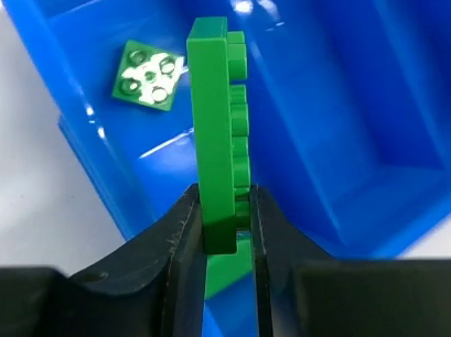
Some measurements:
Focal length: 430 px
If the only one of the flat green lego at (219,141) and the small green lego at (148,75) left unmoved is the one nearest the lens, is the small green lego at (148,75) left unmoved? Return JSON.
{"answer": "no"}
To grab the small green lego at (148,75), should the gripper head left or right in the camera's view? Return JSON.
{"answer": "left"}
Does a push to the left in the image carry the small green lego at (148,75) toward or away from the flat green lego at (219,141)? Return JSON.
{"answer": "away from"}
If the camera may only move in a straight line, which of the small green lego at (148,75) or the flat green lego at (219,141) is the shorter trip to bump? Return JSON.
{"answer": "the flat green lego"}
